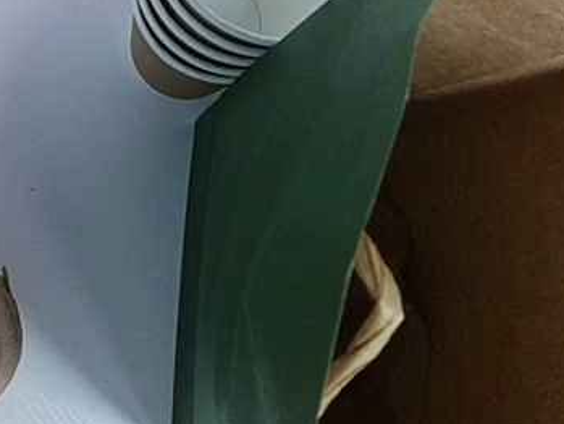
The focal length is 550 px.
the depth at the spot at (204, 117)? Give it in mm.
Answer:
310mm.
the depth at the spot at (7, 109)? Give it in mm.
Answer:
282mm.
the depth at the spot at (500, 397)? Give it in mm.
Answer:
206mm.
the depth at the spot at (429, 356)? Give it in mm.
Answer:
249mm.
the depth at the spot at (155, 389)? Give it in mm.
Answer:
310mm.
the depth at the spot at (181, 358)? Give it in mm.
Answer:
306mm.
